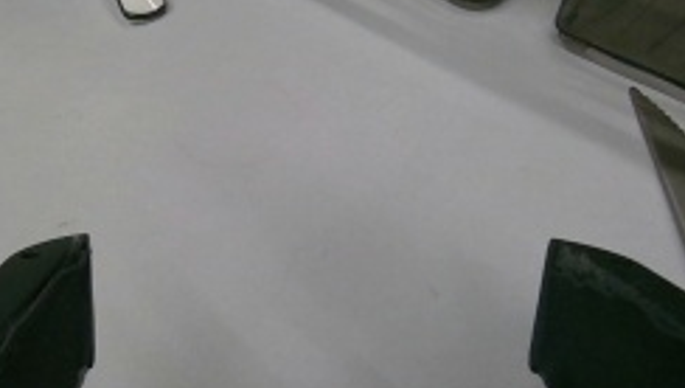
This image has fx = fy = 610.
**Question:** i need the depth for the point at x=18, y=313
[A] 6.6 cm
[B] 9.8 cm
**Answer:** [A]

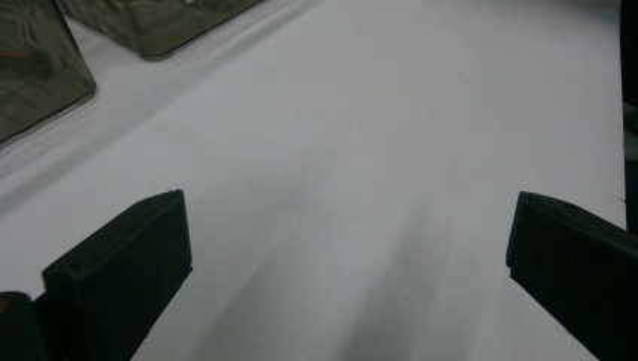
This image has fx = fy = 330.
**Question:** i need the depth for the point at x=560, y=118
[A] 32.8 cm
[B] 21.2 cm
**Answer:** [B]

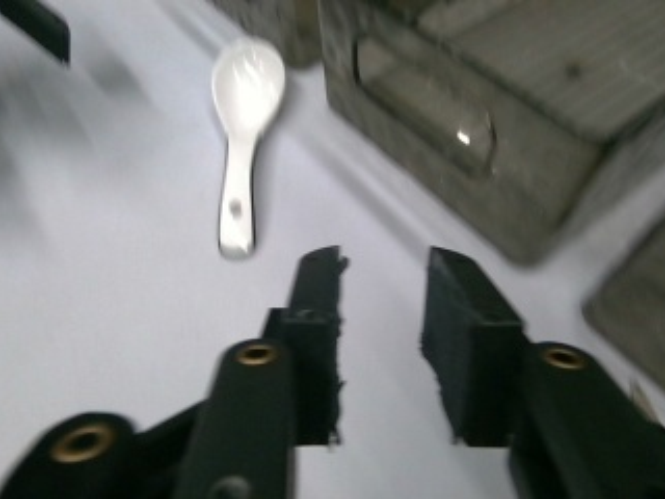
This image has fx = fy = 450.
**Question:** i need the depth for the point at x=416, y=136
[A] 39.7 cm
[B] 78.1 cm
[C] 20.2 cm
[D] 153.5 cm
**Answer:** [C]

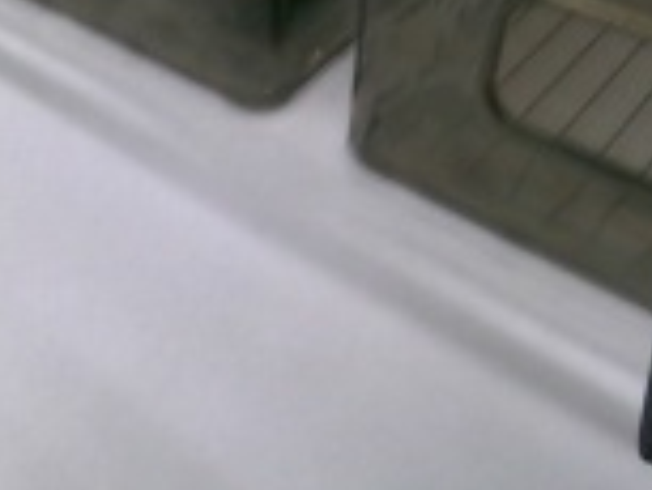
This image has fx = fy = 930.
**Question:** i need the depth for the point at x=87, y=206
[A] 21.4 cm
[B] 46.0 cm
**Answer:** [A]

